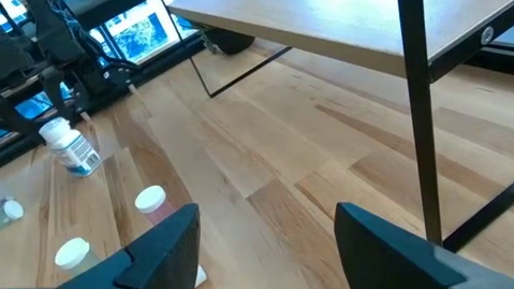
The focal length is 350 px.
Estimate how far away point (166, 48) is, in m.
0.772
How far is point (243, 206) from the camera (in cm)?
34.0
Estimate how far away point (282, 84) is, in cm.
49.7
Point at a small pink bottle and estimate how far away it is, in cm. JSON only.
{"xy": [152, 205], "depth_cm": 29.2}
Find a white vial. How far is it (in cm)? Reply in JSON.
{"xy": [72, 149], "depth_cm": 47.6}
